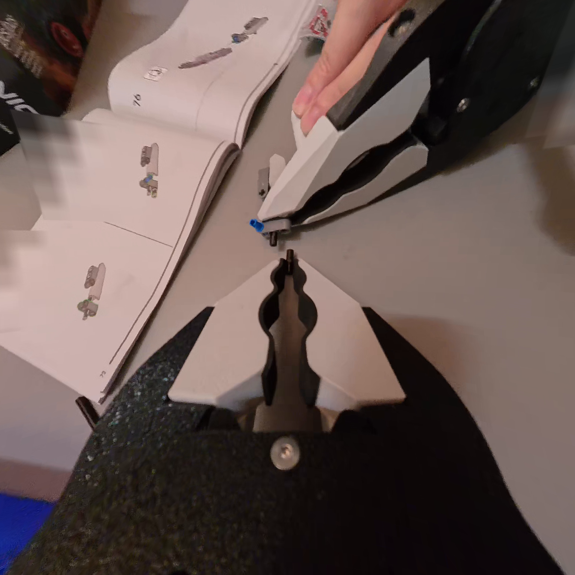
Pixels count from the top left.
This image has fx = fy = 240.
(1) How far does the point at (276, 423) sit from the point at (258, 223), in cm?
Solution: 11.5cm
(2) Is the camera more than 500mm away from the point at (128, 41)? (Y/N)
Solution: N
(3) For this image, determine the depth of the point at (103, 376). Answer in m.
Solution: 0.144m
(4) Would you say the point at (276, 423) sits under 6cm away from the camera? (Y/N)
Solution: N
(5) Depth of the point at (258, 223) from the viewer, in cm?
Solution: 14.6cm
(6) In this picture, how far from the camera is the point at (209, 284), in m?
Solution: 0.161m
